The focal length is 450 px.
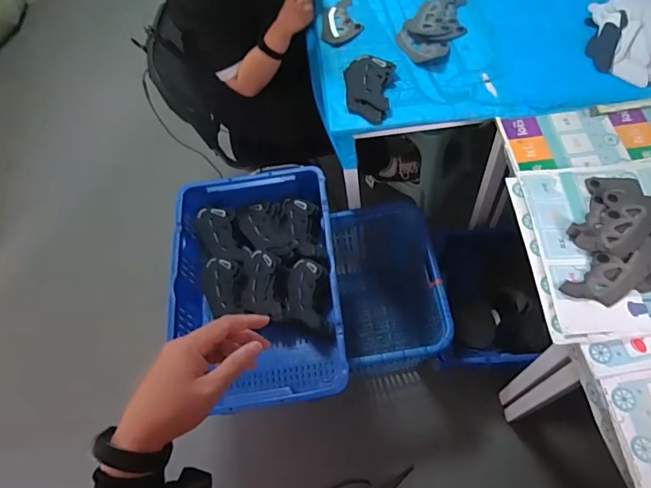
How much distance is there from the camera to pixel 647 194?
94.3cm

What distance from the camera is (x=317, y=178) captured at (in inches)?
53.01

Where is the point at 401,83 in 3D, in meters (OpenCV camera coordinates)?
(0.209, -0.440, 1.206)

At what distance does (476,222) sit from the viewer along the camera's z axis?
4.955ft

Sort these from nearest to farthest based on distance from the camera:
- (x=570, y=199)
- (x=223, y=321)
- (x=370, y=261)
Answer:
(x=223, y=321) → (x=570, y=199) → (x=370, y=261)

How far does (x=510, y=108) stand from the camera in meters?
1.131

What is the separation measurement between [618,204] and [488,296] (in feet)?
2.028

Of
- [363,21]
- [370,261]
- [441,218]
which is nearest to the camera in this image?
[363,21]

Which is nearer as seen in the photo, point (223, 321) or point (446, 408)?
point (223, 321)

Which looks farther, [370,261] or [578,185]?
[370,261]

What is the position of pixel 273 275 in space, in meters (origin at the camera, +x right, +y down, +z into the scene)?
(-0.145, 0.090, 1.287)

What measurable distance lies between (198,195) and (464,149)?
43.02 inches

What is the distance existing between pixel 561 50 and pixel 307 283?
98.6 centimetres

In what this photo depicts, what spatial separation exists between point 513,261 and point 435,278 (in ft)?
0.947

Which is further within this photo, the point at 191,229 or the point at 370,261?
the point at 370,261

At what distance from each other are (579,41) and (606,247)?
70.7 centimetres

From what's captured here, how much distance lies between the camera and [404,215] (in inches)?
59.54

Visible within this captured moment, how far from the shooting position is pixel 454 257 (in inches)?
61.68

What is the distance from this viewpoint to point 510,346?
141.9cm

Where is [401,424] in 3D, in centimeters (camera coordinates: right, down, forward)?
(27.1, 64.1, 156.6)

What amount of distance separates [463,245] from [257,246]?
0.717 m

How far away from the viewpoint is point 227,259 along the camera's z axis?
4.386 ft

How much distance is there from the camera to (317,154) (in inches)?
64.85
